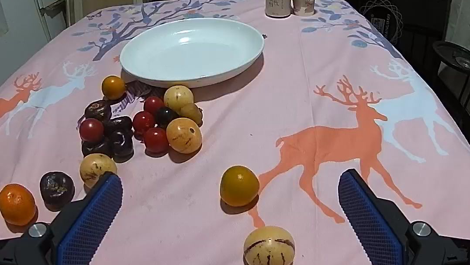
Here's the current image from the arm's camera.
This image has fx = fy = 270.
**After a 180-degree roll of the camera about its lens axis, is the striped yellow melon seen at (268, 250) pictured to the right or left of the black stool seen at (458, 61)?**
right

**To check whether a tray fits between them, you run a ruler from the black stool seen at (458, 61) toward the striped yellow melon seen at (268, 250). Which way in the picture does it point, left or right?**
left

**If the photo is revealed on screen with an upward wipe, which of the striped yellow melon seen at (268, 250) or the orange fruit seen at (239, 185) shows up first?**
the striped yellow melon

**Should the photographer's focus distance for the striped yellow melon seen at (268, 250) be set farther or nearer compared with that for the black stool seen at (458, 61)?**
nearer

